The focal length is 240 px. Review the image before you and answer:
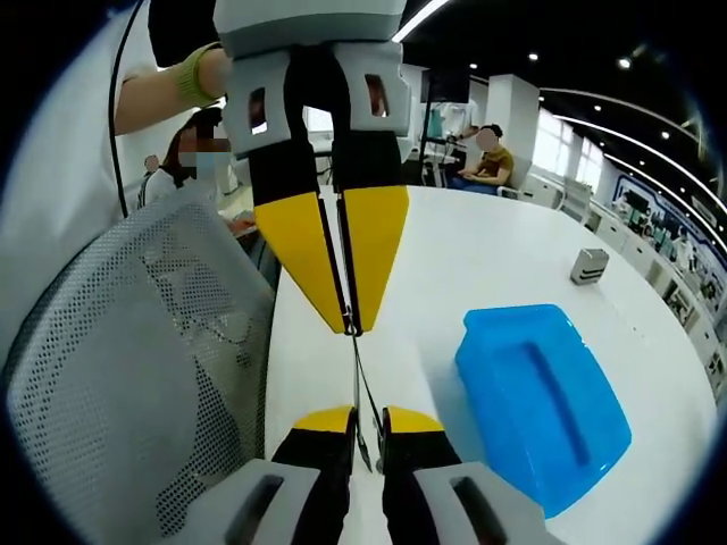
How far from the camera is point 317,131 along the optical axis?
3.308 metres

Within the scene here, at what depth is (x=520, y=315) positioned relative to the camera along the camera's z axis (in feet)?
0.595

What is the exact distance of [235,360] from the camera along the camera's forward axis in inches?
6.99

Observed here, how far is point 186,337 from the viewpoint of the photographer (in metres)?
0.138

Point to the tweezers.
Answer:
(356, 386)

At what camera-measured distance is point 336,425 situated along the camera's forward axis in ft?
0.262

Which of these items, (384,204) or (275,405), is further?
(275,405)

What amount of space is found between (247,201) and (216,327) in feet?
10.635

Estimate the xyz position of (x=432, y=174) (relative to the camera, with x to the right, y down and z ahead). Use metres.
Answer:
(0.635, -1.126, 2.075)

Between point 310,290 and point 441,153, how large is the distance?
229.9 cm

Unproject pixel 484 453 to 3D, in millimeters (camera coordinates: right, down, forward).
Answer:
(87, 121, 132)

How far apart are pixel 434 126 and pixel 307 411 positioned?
6.426 ft

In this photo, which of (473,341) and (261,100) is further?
(473,341)

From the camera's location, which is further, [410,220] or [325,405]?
[410,220]

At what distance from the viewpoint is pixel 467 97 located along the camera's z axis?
3.988ft

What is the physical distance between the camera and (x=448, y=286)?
289 millimetres

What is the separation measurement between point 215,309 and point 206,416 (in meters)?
0.089

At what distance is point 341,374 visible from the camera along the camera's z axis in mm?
187
